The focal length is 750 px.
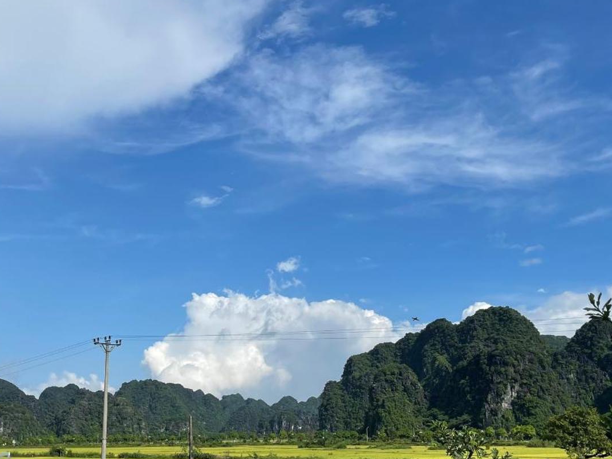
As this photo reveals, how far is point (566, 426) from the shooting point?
1992 inches

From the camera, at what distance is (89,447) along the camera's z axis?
71.3m

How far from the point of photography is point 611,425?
4.79 feet

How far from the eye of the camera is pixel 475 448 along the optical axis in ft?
26.1

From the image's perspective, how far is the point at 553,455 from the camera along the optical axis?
59582mm

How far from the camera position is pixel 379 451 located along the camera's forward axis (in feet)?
228
